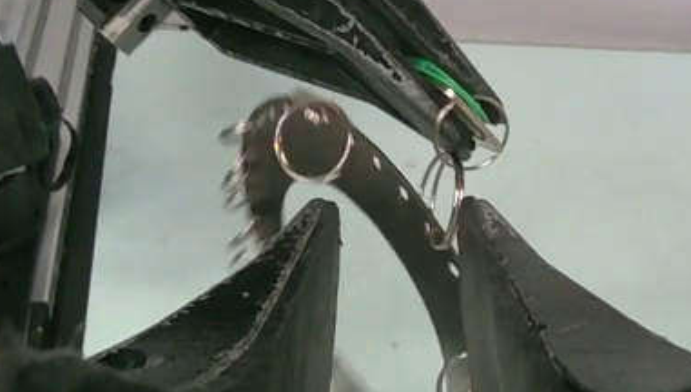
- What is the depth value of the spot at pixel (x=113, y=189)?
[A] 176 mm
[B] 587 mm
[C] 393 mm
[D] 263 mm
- B
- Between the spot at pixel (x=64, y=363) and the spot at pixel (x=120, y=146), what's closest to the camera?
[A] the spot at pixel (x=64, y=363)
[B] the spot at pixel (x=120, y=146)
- A
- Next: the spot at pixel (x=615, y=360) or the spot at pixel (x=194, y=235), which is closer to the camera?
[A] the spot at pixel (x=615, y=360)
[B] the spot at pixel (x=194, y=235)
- A
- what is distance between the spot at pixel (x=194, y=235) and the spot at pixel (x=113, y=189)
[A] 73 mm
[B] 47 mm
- A
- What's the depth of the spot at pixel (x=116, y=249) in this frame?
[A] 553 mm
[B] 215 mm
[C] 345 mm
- A
